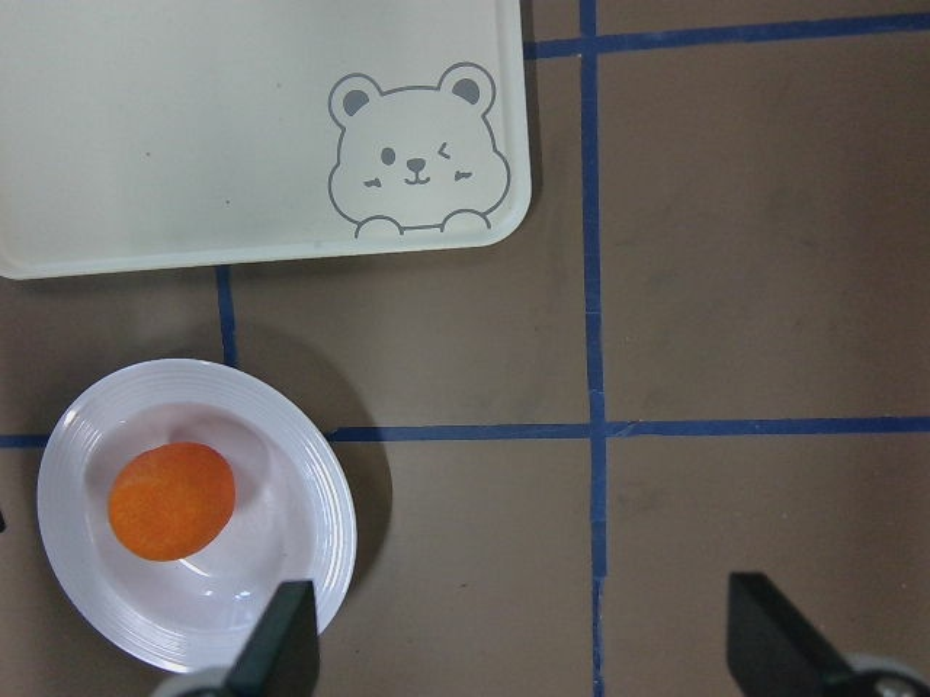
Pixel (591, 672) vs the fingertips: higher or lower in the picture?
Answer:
lower
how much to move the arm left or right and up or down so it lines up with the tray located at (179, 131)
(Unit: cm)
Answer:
20.2 cm left / 16.8 cm up
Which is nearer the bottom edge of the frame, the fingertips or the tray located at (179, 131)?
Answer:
the fingertips
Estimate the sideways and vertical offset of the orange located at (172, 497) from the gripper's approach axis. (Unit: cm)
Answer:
19.3 cm left / 6.1 cm down
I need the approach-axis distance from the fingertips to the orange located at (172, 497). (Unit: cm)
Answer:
24.5 cm
